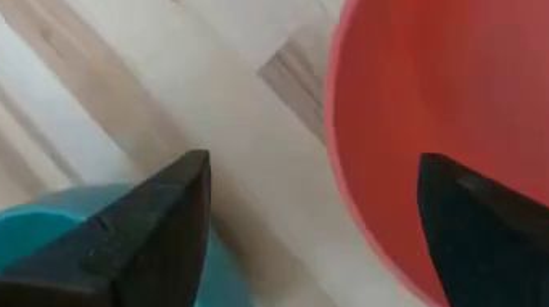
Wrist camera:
> Determine whether the blue bowl at column 24, row 227 must be displaced right or left in the image frame to align with the gripper.
Right.
> Advancing 18 centimeters: do the gripper fingertips stop short of the blue bowl at column 24, row 227? (Y/N)
N.
> Should the gripper move down or up in the image if it needs to close in on the blue bowl at column 24, row 227?
Down.
